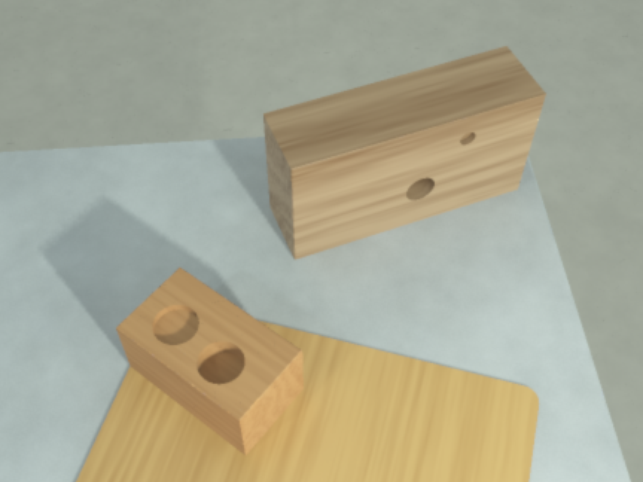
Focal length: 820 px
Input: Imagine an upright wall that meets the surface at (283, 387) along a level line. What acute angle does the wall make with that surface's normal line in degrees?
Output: 90
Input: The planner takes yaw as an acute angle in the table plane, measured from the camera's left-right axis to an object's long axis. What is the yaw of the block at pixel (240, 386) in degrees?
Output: 37
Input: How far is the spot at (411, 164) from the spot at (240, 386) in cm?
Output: 16
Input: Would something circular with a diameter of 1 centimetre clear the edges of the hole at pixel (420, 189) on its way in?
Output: Yes
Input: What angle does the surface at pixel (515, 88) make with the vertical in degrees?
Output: 90
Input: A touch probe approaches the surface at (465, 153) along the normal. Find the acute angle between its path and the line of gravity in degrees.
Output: 90
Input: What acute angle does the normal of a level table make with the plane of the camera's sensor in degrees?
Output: 53
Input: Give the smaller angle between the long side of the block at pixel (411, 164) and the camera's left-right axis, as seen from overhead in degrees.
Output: 22
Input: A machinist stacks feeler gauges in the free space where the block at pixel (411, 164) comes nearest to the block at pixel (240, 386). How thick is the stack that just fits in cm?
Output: 6
